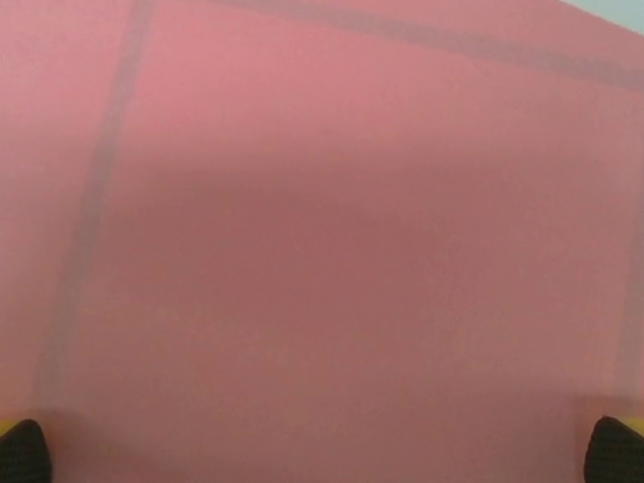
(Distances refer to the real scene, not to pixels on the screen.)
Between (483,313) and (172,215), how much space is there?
0.189 ft

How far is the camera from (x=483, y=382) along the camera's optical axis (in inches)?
3.87

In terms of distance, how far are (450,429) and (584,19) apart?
80 mm

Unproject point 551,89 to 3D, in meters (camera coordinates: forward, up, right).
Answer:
(0.106, 0.028, 0.043)

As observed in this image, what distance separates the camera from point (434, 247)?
101 millimetres

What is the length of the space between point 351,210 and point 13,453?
66 millimetres

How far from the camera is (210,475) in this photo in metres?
0.094

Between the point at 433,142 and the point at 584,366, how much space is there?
0.048 metres

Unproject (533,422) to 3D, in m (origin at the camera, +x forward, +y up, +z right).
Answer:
(0.098, -0.031, 0.036)

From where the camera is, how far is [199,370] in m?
0.096

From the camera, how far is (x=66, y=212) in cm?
9.8

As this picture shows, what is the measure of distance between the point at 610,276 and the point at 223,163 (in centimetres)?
7.2

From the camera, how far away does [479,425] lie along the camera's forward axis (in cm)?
9.7

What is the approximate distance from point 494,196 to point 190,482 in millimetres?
73

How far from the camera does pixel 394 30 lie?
10.6 cm

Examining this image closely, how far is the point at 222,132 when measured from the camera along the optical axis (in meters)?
0.101

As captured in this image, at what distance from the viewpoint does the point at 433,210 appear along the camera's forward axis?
0.102 meters

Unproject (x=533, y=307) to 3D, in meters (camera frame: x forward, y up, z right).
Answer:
(0.100, -0.012, 0.037)
